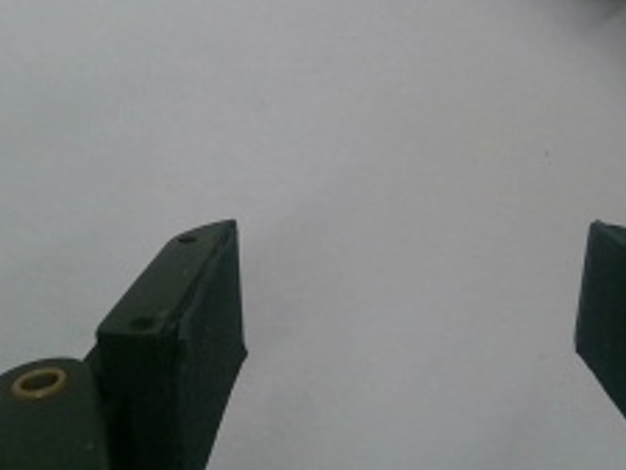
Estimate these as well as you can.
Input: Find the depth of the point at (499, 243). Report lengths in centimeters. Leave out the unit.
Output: 22.2
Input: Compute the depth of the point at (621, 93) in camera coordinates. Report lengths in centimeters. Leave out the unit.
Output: 29.8
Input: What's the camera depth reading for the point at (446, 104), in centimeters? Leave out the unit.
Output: 25.3
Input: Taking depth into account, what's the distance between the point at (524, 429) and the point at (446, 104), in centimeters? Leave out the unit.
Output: 13.5
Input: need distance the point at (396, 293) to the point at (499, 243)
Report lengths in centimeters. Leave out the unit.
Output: 5.2
